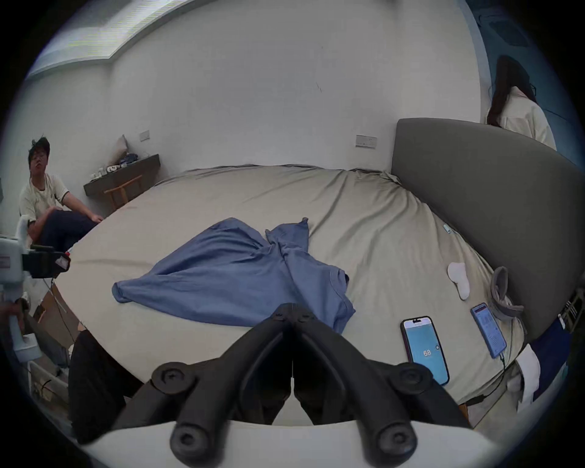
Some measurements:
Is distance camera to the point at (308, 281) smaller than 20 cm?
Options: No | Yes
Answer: No
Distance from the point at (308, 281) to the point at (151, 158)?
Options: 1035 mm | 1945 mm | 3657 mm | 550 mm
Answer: 1945 mm
